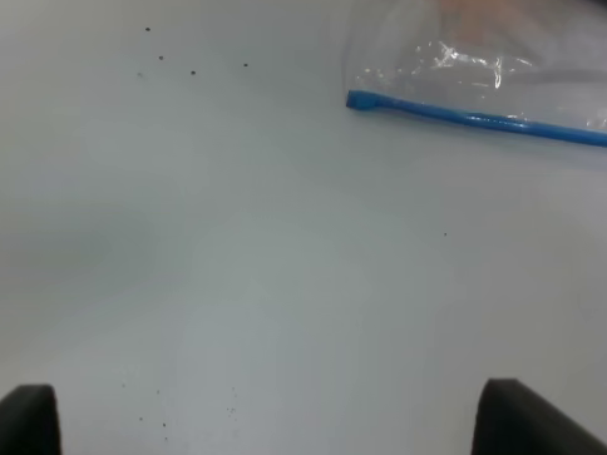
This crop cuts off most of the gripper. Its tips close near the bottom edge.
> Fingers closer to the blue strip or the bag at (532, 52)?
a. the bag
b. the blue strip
b
